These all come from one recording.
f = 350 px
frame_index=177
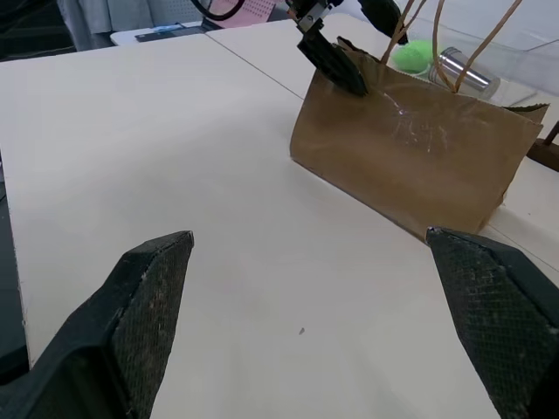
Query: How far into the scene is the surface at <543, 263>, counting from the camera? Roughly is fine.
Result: Approximately 299 millimetres
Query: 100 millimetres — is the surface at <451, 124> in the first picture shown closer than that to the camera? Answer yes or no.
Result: No
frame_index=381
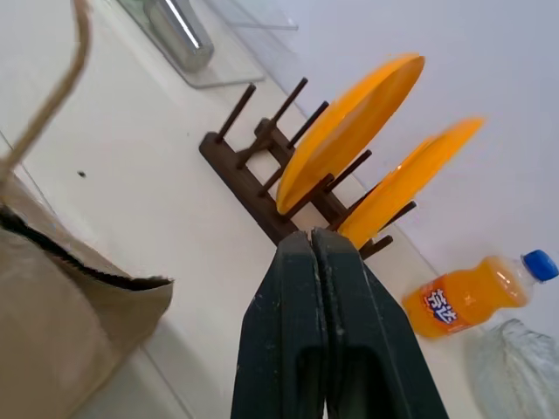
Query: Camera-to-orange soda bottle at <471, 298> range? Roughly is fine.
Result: Approximately 347 millimetres
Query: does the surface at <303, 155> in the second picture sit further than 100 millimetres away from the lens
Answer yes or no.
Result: Yes
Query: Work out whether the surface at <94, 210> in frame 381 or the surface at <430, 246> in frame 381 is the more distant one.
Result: The surface at <430, 246> in frame 381
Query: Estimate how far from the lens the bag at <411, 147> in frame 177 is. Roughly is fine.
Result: Approximately 302 millimetres
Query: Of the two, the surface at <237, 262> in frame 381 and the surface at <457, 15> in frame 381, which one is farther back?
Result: The surface at <457, 15> in frame 381
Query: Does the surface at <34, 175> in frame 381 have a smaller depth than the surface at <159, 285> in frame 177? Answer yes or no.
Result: No
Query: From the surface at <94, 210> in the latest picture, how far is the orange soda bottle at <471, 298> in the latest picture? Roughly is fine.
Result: Approximately 360 millimetres
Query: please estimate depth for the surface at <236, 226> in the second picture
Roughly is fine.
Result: Approximately 339 millimetres
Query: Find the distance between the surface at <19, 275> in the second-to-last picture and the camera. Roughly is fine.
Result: Approximately 260 millimetres
